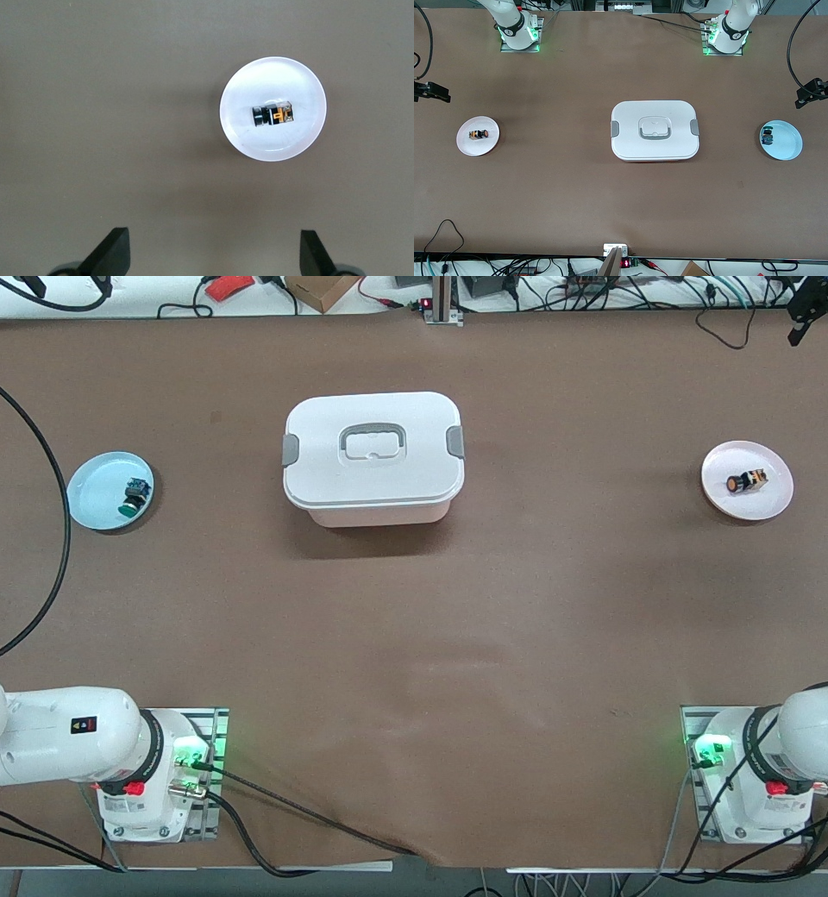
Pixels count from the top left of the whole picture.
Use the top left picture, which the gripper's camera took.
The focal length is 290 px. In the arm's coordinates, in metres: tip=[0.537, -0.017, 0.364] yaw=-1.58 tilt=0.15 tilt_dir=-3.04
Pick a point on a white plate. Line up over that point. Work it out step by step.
White plate: pixel (272, 77)
Where the gripper would land: (224, 112)
Error right in the image ≈ 0.084 m
Error up in the image ≈ 0.058 m
Image right, in the arm's axes = (cos(yaw), sin(yaw)) = (cos(-1.58), sin(-1.58)) = (-0.009, -1.000)
Image up, in the arm's axes = (-sin(yaw), cos(yaw)) = (1.000, -0.009)
Move = error right × image right + error up × image up = 0.084 × (-0.009, -1.000) + 0.058 × (1.000, -0.009) = (0.057, -0.085) m
Goal = tip + move = (0.537, -0.017) + (0.057, -0.085) = (0.594, -0.102) m
Distance to move = √(0.057² + (-0.085)²) = 0.102 m
Lined up before the move (within 0.02 m)? 0.102 ≥ 0.02, so no
